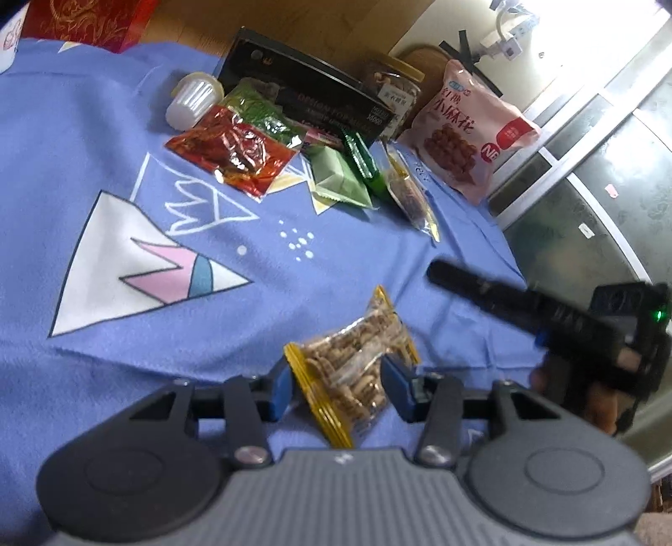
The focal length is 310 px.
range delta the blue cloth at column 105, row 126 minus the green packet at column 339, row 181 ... -5 inches.
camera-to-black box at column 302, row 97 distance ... 11 inches.
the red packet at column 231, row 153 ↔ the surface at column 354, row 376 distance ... 7 inches.
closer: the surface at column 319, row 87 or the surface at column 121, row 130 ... The surface at column 121, row 130.
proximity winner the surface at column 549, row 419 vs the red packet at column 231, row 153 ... The surface at column 549, row 419.
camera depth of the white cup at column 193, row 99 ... 8 inches.
